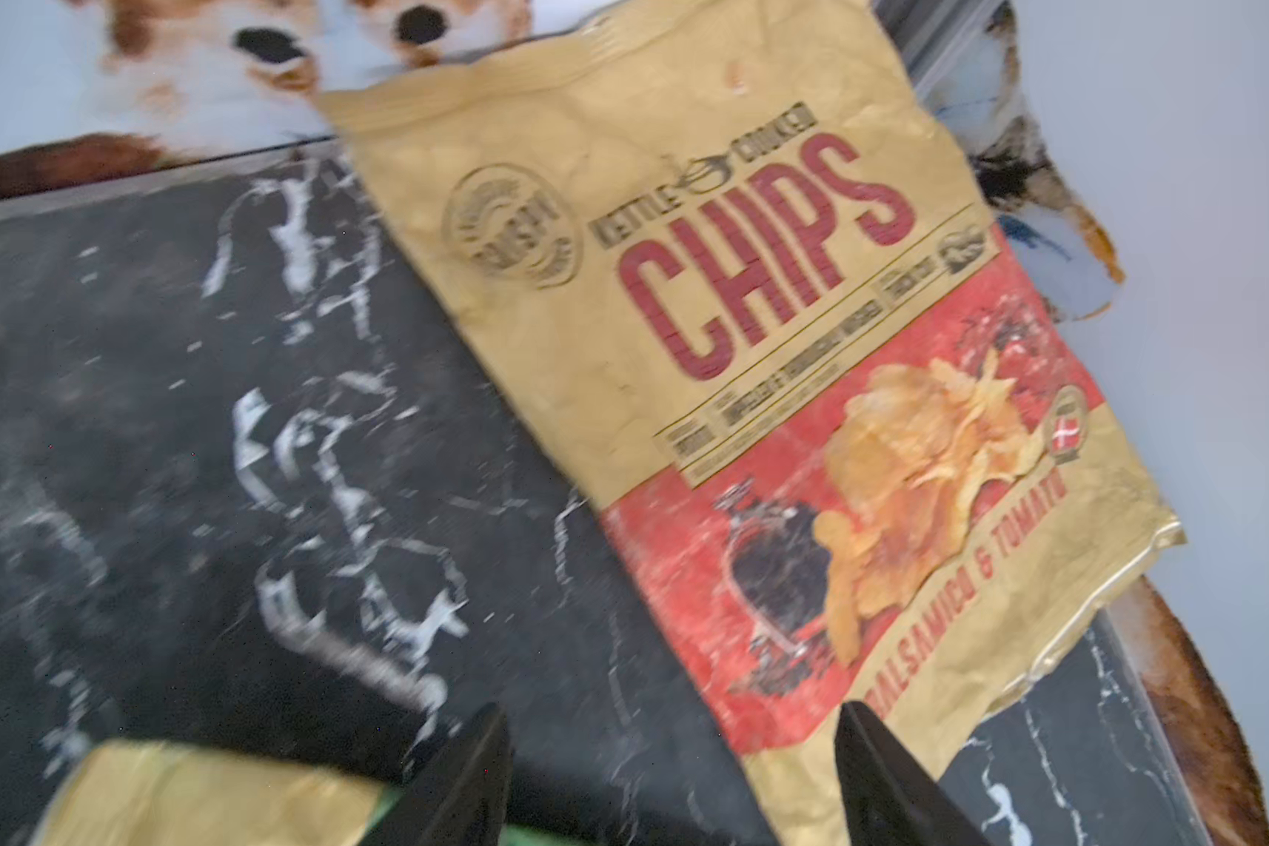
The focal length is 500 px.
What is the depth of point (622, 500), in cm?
15.8
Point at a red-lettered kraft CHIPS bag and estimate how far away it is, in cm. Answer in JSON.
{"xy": [689, 219], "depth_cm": 18.3}
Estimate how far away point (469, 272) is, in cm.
16.6
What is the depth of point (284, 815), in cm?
12.5
